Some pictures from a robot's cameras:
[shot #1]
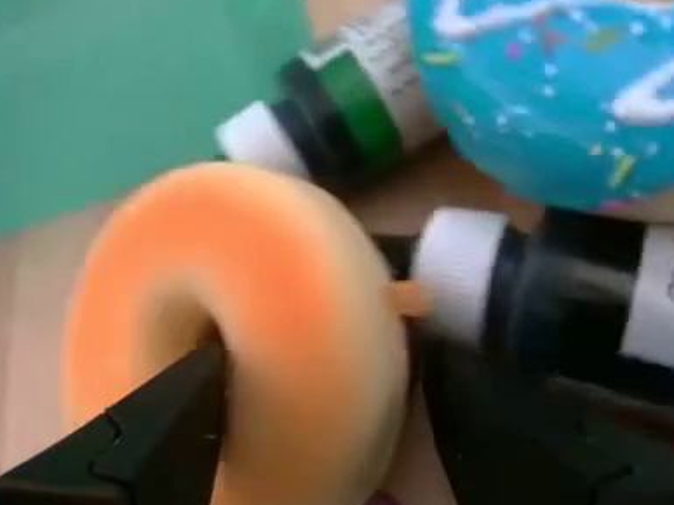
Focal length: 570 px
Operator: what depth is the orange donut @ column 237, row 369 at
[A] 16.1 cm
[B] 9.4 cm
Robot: B
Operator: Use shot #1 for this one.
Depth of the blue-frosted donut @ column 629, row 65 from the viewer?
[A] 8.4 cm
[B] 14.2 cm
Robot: A
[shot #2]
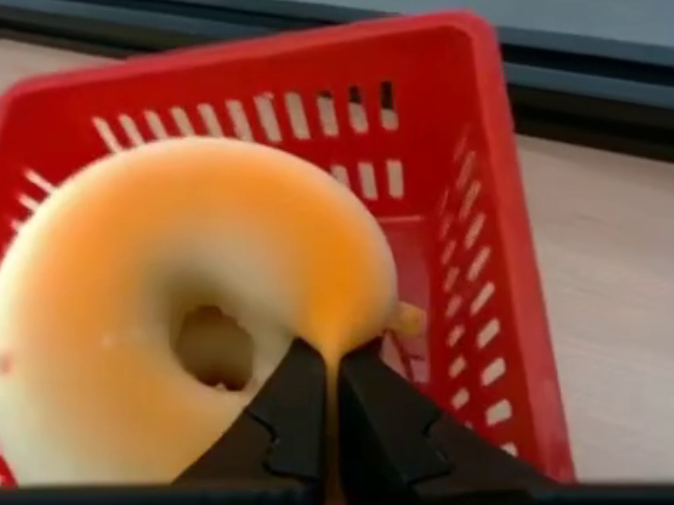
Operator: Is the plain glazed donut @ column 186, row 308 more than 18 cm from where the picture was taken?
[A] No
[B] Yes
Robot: A
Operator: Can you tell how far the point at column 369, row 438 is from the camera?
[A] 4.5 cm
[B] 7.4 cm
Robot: B
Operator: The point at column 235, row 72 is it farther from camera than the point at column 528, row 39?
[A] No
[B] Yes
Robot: A
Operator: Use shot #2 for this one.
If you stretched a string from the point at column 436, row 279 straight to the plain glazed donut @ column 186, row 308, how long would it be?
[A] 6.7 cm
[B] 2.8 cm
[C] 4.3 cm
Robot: A
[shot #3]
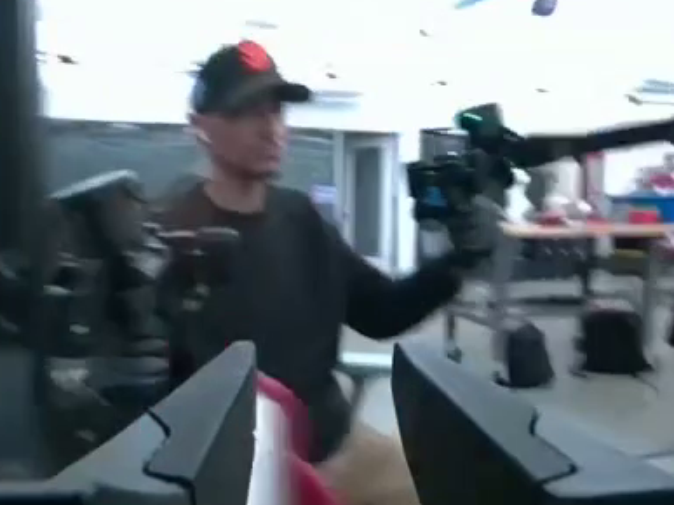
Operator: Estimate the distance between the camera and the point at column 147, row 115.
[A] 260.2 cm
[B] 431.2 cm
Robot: B
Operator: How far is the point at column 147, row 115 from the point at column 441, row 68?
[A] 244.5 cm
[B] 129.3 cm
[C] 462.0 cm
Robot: A
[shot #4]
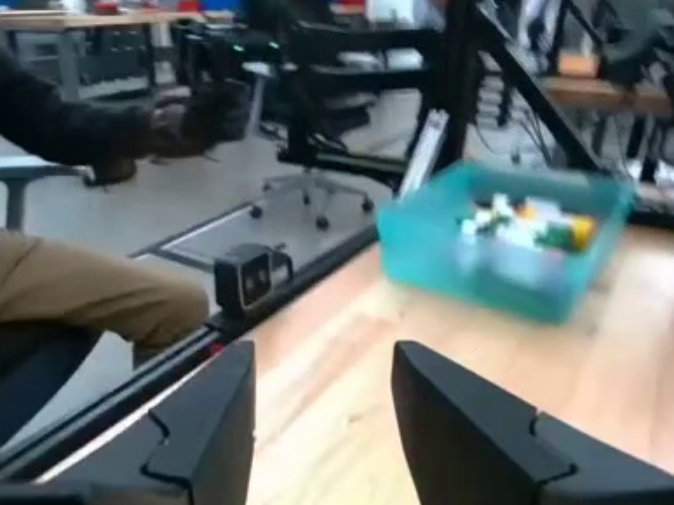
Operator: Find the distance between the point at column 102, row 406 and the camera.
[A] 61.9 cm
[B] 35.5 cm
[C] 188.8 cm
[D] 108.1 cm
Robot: B
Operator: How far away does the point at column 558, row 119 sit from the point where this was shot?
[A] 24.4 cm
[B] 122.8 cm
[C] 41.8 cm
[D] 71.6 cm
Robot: D
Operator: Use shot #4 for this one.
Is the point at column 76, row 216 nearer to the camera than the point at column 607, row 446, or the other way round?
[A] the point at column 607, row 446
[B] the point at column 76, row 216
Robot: A
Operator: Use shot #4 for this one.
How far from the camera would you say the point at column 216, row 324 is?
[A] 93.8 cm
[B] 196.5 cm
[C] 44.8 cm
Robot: C
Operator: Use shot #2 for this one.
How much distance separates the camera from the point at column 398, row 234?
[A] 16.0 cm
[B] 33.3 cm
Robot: A
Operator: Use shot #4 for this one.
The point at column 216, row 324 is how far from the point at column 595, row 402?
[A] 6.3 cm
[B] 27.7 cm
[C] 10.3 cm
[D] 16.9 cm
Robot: B
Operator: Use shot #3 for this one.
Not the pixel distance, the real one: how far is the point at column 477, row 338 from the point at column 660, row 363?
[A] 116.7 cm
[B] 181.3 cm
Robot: A
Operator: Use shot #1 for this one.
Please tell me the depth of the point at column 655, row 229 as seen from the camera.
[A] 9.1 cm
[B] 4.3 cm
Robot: A
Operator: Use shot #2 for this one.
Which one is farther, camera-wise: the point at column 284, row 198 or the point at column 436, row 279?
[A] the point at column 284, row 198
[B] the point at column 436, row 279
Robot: B
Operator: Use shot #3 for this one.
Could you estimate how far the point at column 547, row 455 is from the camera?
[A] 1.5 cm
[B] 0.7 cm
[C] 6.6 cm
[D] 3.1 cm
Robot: C
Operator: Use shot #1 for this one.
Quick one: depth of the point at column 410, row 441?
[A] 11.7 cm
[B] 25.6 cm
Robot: A
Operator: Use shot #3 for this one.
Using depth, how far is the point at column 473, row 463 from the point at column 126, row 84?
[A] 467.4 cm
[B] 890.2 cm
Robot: A
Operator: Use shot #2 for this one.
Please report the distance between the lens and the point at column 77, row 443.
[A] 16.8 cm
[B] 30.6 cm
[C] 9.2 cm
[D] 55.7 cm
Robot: C
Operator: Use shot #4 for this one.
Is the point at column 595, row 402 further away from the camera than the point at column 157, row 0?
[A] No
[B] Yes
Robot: A
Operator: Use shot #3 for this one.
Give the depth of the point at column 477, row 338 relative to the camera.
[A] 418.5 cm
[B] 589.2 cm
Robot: A
